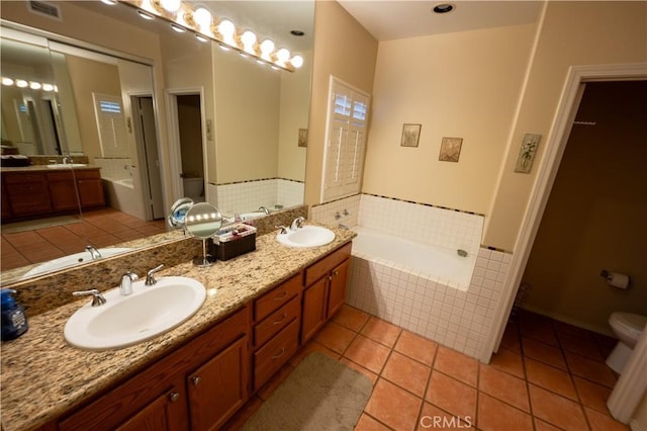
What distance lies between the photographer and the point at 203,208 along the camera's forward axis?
145 cm

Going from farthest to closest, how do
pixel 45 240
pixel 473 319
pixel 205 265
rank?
pixel 473 319
pixel 205 265
pixel 45 240

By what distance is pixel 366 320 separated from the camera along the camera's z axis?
7.79 ft

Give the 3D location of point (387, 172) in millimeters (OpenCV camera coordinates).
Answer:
(730, -488, 2957)

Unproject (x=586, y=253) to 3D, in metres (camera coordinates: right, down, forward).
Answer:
(2.36, 0.34, 2.33)

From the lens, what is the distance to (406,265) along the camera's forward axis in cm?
251

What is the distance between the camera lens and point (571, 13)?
1387mm

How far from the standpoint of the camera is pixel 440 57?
2.47 meters

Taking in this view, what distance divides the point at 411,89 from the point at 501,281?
77.3 inches

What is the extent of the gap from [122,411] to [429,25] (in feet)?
10.2

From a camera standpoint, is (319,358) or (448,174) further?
(448,174)

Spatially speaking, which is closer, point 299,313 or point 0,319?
point 0,319

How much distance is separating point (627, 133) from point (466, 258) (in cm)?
157

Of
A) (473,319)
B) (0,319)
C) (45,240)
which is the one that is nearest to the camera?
(0,319)

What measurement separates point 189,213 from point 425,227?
2346 millimetres

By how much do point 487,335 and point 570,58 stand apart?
184 centimetres

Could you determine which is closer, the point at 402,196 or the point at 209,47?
the point at 209,47

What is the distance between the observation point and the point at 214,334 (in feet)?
3.58

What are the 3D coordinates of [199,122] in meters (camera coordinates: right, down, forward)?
(-0.73, -0.55, 1.54)

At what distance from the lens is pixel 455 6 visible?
1.92m

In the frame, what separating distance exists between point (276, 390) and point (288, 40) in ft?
7.81

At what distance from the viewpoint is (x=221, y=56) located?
1579 mm

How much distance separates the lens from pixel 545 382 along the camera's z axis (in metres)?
1.85
